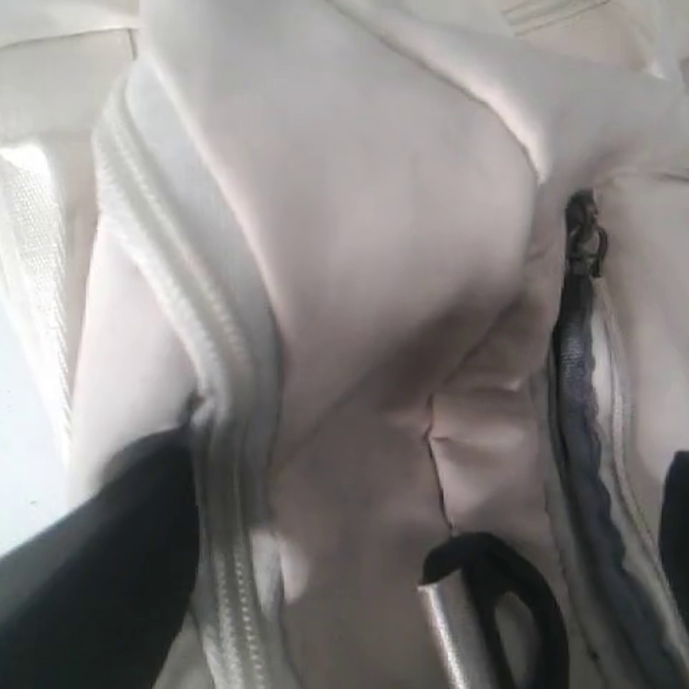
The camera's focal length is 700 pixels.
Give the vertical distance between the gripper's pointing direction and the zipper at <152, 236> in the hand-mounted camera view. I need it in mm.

up: 45

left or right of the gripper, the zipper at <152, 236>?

left

